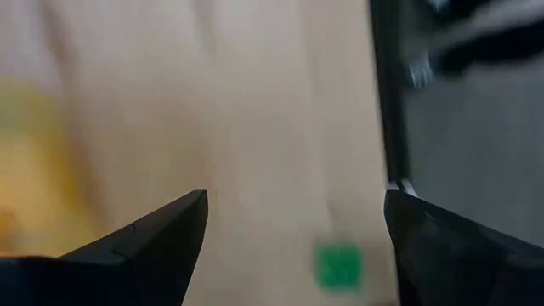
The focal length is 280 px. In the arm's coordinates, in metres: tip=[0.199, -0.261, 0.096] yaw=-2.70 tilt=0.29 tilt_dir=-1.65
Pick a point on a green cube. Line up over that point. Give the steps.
Green cube: pixel (338, 265)
Where the gripper would land: (266, 165)
Gap right in the picture ≈ 0.065 m
Gap up in the picture ≈ -0.092 m
Picture right, in the arm's axes = (cos(yaw), sin(yaw)) = (cos(-2.70), sin(-2.70)) = (-0.904, -0.427)
Picture up, in the arm's axes = (-sin(yaw), cos(yaw)) = (0.427, -0.904)
Move = gap right · picture right + gap up · picture up = 0.065 · (-0.904, -0.427) + (-0.092) · (0.427, -0.904) = (-0.098, 0.055) m
Target = tip + move = (0.199, -0.261) + (-0.098, 0.055) = (0.101, -0.206) m
Length of the move = √((-0.098)² + 0.055²) = 0.112 m
Lined up to begin with (within 0.02 m)? 0.112 ≥ 0.02, so no
